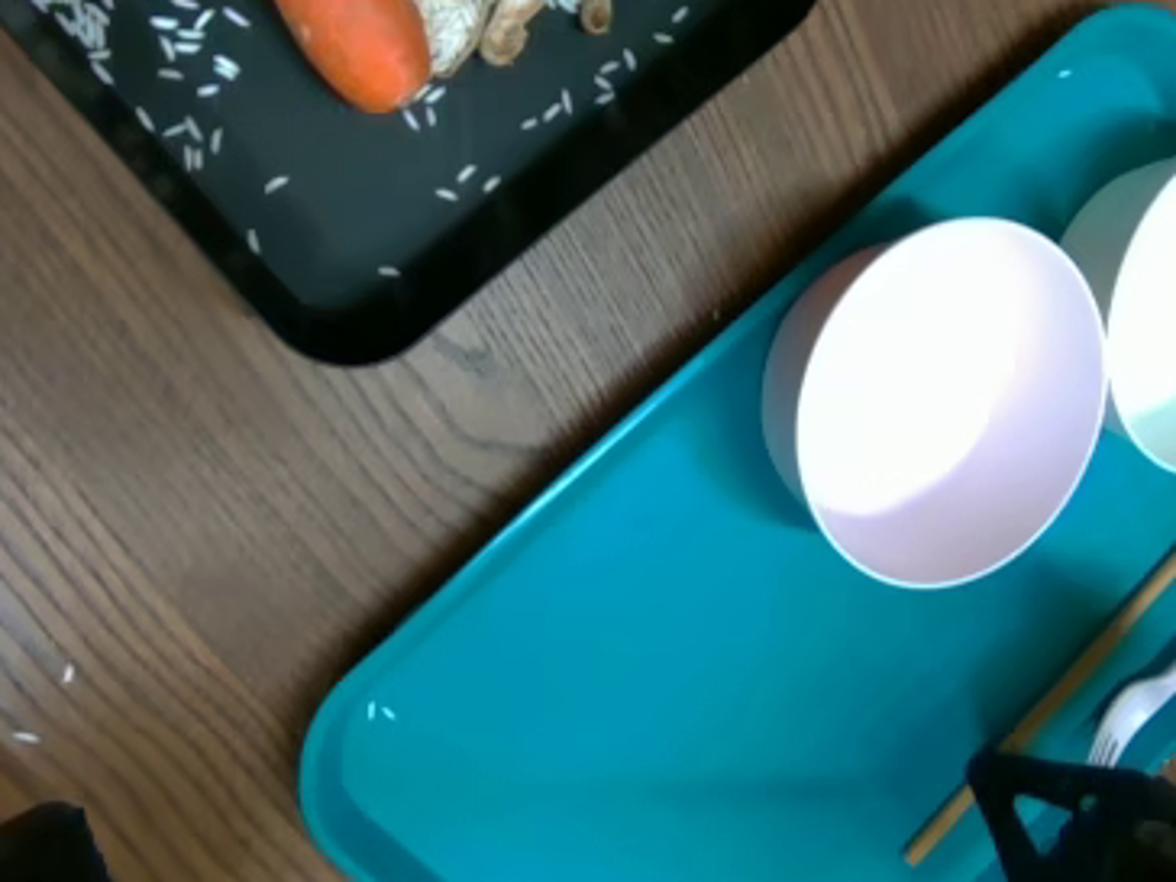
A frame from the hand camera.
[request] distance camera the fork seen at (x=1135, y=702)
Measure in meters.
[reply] Approximately 0.465 meters.
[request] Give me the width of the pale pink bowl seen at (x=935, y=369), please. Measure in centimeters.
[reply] Approximately 11.4 centimeters.
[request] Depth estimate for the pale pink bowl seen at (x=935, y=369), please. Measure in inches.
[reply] Approximately 14.5 inches.
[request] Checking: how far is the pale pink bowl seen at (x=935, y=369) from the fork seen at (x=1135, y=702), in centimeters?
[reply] Approximately 20.6 centimeters.
